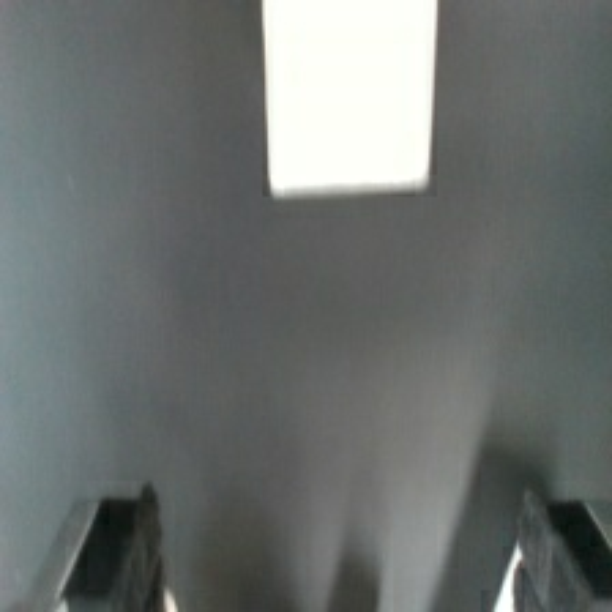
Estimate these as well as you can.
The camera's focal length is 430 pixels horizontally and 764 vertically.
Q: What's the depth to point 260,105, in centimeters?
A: Roughly 10.7 cm
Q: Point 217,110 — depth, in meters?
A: Roughly 0.107 m
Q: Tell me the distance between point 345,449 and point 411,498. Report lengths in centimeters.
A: Roughly 2.3 cm
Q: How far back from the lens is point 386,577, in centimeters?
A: Roughly 14.0 cm
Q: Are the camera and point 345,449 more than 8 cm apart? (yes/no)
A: Yes
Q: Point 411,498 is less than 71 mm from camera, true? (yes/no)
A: No
